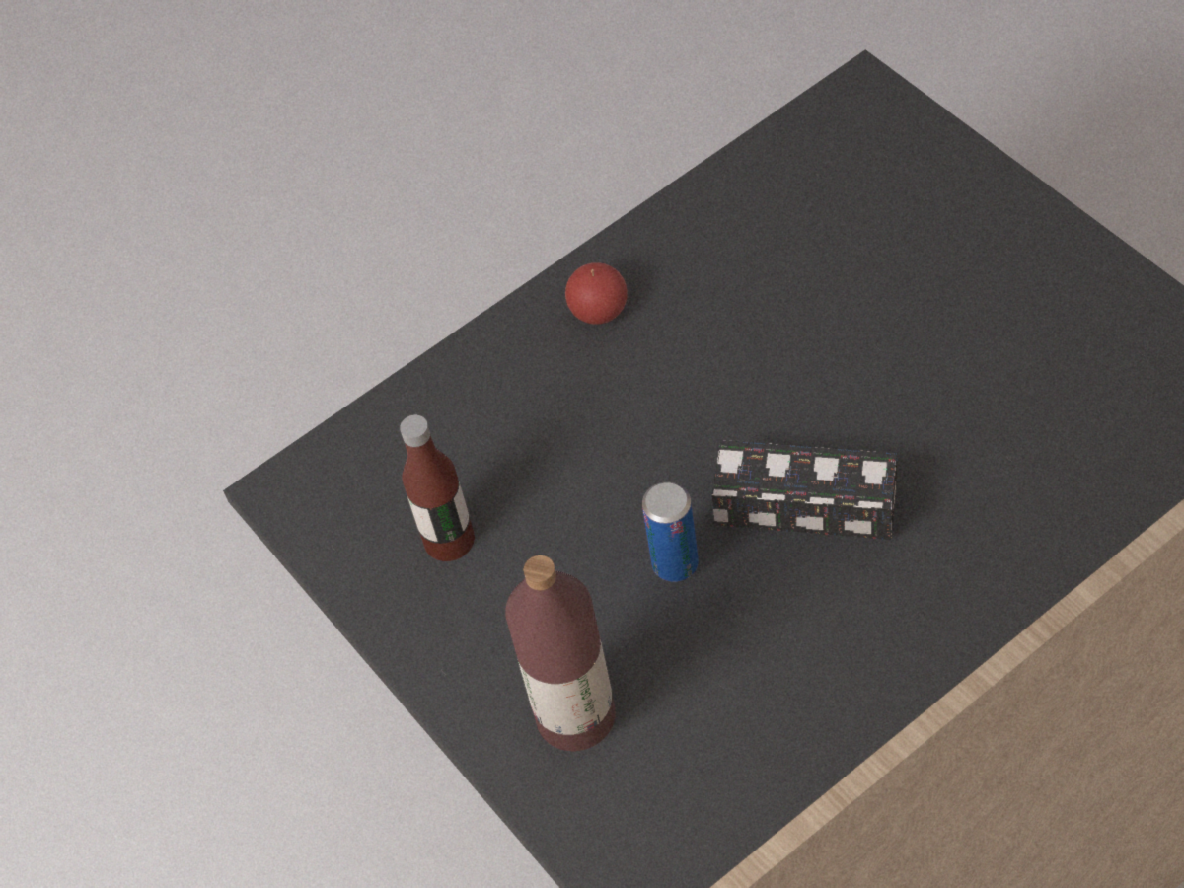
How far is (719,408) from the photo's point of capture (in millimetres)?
2458

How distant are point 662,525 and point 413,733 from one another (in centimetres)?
90.8

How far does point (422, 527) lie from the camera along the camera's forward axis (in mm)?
2328

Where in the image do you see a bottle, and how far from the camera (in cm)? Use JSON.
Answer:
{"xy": [434, 494], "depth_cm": 226.4}

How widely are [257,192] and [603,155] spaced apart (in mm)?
618

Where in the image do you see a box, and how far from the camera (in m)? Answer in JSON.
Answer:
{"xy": [805, 489], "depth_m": 2.303}

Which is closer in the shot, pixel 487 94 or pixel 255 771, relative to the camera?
pixel 255 771

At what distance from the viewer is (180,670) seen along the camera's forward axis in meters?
3.103

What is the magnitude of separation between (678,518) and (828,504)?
0.184 meters

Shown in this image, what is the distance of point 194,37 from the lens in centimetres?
388.6

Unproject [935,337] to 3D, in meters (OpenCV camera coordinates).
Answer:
(0.416, -0.128, 2.483)

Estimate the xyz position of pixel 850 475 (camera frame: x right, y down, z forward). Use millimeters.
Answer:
(290, 35, 2308)

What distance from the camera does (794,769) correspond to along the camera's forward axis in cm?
218.3

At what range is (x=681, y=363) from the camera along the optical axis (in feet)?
8.209

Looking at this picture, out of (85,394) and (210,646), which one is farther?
(85,394)

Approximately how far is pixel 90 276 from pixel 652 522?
168.0 centimetres

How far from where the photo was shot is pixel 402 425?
2.207 meters

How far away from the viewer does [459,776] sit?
2.953 meters

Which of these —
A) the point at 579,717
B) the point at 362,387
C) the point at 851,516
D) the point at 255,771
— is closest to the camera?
the point at 579,717
